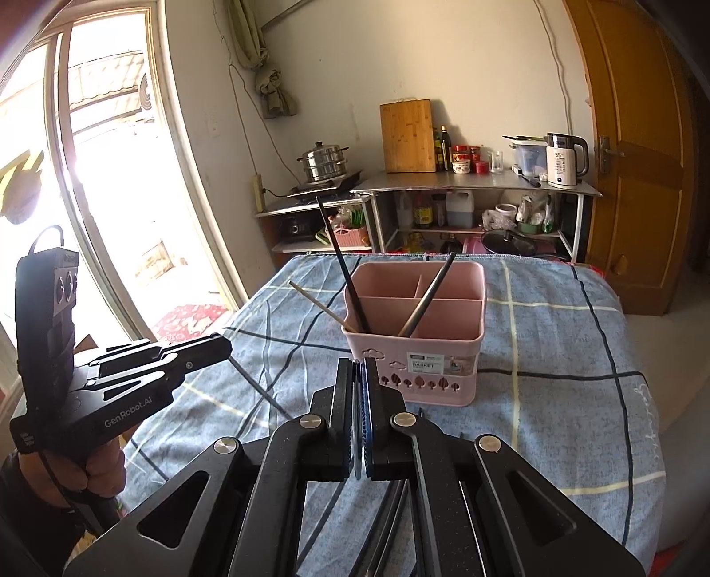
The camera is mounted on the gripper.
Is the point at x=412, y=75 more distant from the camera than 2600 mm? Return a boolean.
False

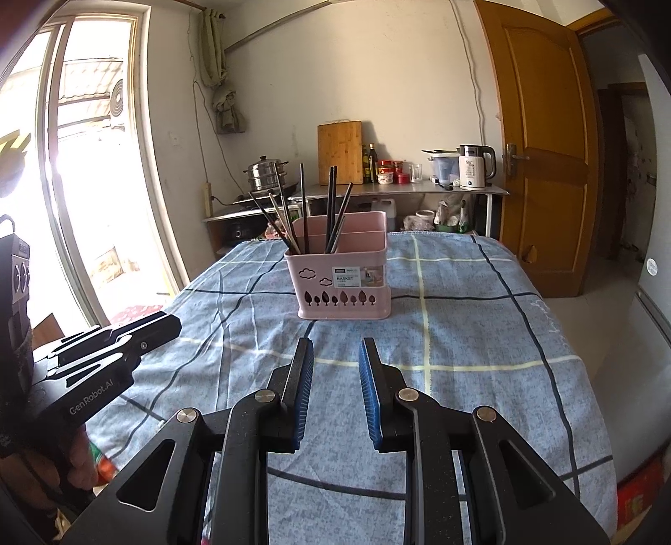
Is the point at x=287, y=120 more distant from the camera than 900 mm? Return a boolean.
True

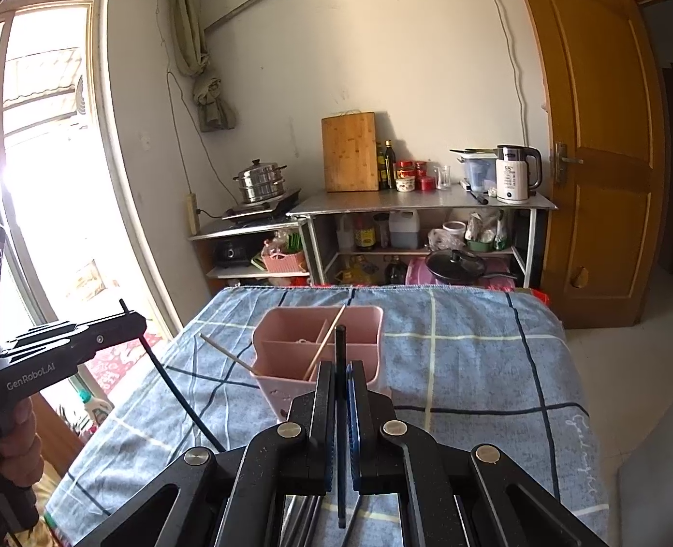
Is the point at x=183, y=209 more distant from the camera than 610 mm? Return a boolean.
True

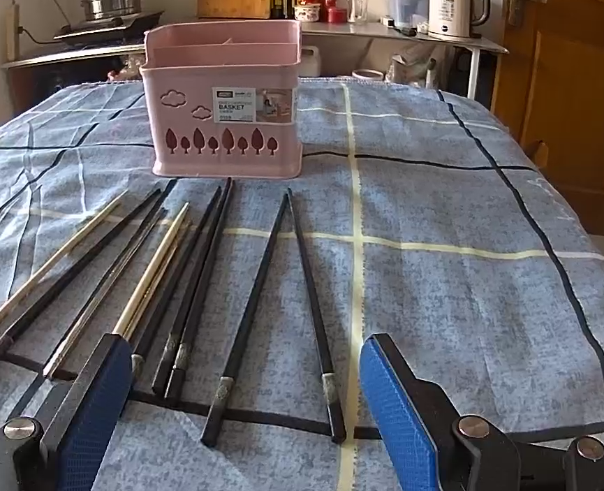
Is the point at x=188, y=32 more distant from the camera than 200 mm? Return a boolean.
True

